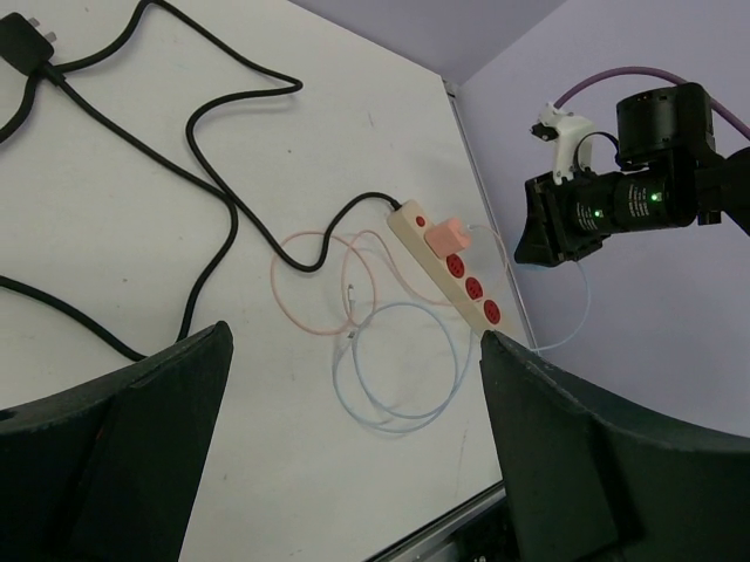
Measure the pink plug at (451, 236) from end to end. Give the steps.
True size: about 4.9 cm
Opposite edges: (430, 247), (464, 230)
Size in pixels = sqrt((464 - 430)^2 + (247 - 230)^2) = 38 px
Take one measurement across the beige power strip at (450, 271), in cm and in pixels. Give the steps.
True size: about 4.8 cm
Opposite edges: (436, 283), (462, 262)
Size in pixels = sqrt((462 - 436)^2 + (283 - 262)^2) = 33 px
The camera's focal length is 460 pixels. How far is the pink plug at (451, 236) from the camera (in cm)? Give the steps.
Distance = focal length * true size / size in pixels = 460 * 4.9 / 38 = 59.3 cm
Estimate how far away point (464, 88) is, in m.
0.935
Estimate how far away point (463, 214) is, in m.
0.763
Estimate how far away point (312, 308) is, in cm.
48.7
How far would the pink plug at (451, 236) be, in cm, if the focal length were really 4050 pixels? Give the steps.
Distance = focal length * true size / size in pixels = 4050 * 4.9 / 38 = 522.2 cm
